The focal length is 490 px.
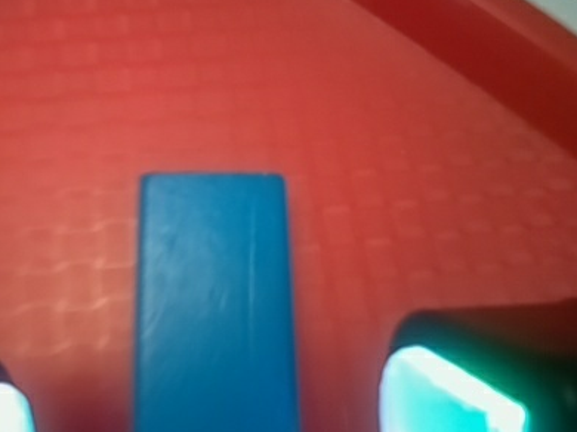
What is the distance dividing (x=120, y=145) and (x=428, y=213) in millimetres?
71

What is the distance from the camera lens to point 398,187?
116 mm

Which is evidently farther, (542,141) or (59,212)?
(542,141)

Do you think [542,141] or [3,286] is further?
[542,141]

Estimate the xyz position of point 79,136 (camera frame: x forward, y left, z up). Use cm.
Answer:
(10.5, 4.7, 1.8)

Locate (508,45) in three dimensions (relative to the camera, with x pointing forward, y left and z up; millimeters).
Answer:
(121, -53, 41)

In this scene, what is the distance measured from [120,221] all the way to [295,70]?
0.056m

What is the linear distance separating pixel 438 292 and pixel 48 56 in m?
0.105

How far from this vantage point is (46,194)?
0.329ft

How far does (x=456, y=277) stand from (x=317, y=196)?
0.115 ft

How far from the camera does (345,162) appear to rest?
4.55 inches

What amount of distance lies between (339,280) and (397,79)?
0.174 feet

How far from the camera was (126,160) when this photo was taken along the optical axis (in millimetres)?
106

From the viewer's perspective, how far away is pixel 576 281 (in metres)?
0.118

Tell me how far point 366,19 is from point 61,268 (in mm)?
97

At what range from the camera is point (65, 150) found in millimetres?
104

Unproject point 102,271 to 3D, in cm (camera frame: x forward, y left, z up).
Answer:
(9.9, 3.9, -1.2)

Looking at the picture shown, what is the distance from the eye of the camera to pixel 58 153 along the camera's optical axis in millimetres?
103

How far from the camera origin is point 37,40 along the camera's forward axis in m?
0.110

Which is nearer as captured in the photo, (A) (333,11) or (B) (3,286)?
(B) (3,286)

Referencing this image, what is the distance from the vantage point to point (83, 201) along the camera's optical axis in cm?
10.1
